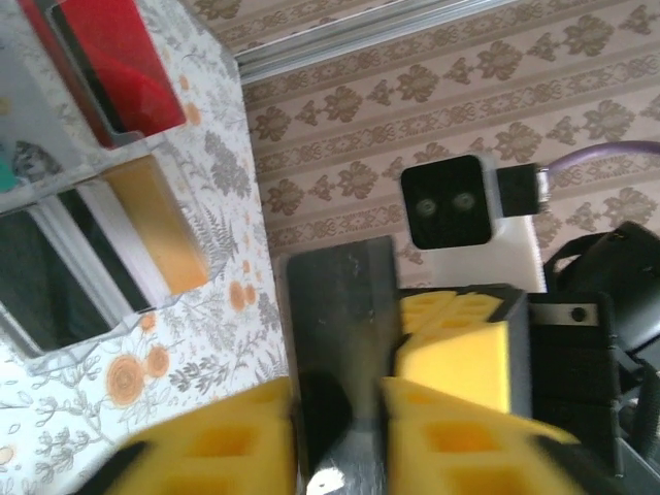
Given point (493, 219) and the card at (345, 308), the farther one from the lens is point (493, 219).
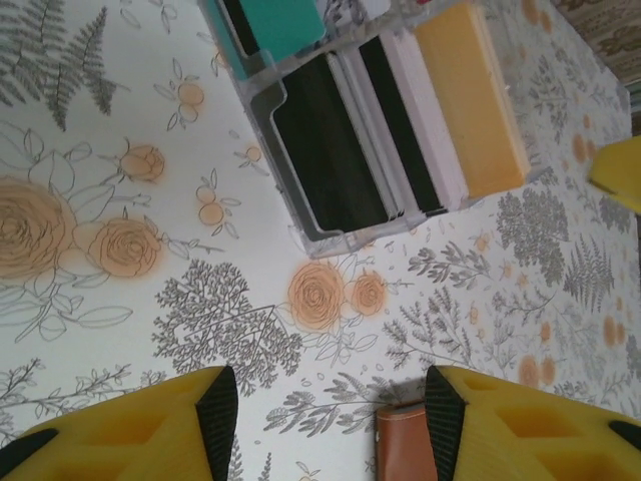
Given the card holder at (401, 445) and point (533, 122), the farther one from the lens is point (533, 122).
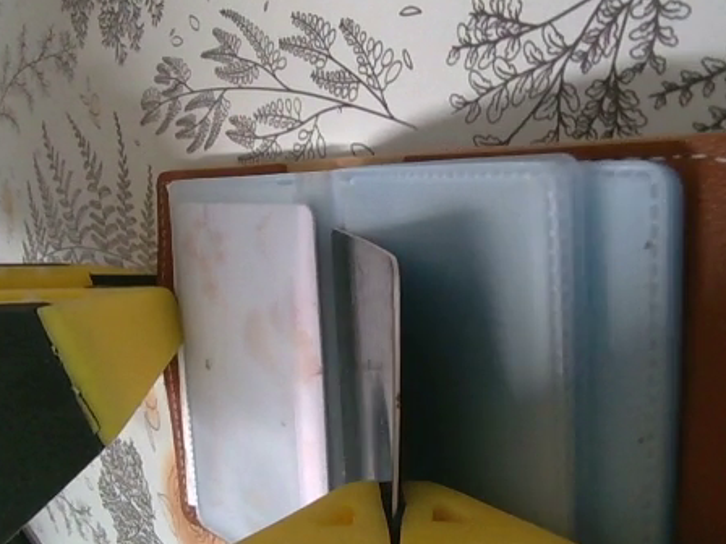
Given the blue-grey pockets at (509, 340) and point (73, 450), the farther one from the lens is point (73, 450).
